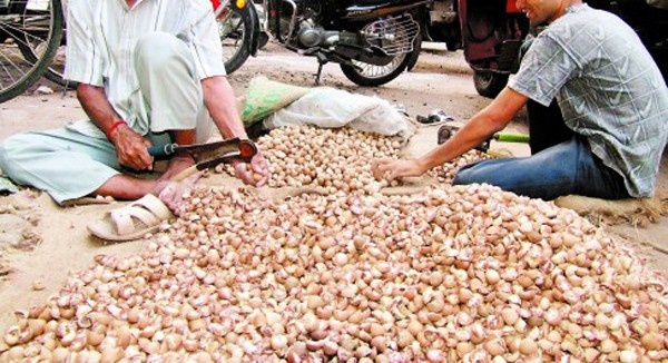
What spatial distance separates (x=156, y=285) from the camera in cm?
163

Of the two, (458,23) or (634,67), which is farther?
(458,23)

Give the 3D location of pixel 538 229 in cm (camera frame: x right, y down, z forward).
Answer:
(56, 13, 164)

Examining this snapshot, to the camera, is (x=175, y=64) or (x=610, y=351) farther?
(x=175, y=64)

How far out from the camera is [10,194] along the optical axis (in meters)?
2.17

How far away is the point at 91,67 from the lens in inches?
87.9

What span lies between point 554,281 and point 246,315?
778 millimetres

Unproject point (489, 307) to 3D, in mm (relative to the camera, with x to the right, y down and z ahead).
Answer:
(385, 313, 1480)

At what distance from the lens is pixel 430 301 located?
149 cm

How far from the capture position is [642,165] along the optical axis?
2.20 m

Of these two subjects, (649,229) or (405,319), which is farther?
(649,229)

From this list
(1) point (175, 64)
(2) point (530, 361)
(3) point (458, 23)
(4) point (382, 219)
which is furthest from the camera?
(3) point (458, 23)

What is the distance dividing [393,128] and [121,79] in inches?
51.0

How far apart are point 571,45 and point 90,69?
173cm

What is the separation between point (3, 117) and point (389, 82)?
326 centimetres

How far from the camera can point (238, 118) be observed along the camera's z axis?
2.32m

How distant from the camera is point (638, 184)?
2232 mm

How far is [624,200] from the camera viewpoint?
2.31 metres

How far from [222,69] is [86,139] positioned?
598mm

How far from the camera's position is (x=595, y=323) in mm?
1415

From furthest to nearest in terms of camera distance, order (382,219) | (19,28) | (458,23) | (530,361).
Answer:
(458,23) → (19,28) → (382,219) → (530,361)

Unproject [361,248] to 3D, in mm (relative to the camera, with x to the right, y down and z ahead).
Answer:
(78, 194, 1716)

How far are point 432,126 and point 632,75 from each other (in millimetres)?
1505
